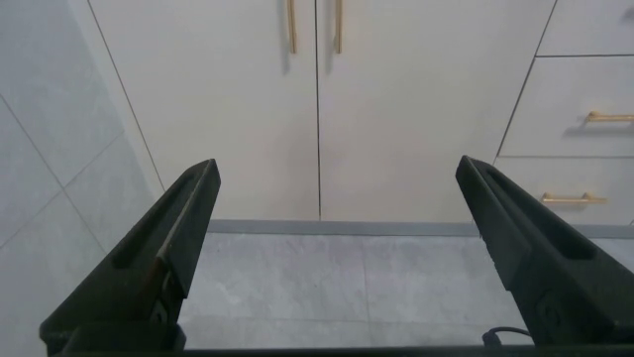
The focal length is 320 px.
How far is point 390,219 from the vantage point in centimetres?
88.0

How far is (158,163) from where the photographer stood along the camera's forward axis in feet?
2.444

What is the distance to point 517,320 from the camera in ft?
2.547

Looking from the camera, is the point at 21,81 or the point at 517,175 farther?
the point at 517,175

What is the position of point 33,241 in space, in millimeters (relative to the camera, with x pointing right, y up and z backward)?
(-409, -81, -465)

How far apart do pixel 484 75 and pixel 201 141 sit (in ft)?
1.961

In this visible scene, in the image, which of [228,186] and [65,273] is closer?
[65,273]

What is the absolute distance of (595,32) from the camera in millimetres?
565

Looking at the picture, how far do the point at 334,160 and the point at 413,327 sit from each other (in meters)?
0.437

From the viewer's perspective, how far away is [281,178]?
2.569 ft

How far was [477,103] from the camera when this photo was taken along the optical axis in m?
0.652

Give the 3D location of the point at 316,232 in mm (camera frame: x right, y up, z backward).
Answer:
(6, -141, -964)

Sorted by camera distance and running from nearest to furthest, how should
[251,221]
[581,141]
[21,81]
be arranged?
[21,81]
[581,141]
[251,221]

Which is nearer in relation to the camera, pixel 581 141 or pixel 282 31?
pixel 282 31

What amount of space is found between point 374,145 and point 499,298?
51.9cm

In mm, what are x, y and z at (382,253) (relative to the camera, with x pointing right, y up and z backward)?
(196, -194, -921)

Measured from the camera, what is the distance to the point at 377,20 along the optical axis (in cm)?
55.4

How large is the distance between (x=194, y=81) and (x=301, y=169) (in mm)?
296

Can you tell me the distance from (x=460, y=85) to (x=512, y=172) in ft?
0.926

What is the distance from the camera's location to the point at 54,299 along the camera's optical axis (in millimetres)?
503

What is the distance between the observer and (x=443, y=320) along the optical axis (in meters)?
0.772

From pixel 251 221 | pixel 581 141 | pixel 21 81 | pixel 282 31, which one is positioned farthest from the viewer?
pixel 251 221

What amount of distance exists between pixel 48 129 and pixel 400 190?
71.0 cm
